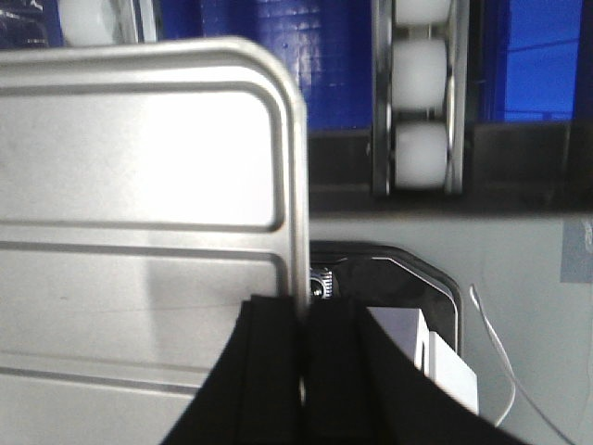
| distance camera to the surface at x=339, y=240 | 87.4 cm |
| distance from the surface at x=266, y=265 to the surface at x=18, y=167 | 8.4 cm |
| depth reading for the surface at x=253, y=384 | 8.2 cm |
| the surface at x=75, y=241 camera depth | 14.4 cm |
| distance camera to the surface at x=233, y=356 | 9.1 cm |
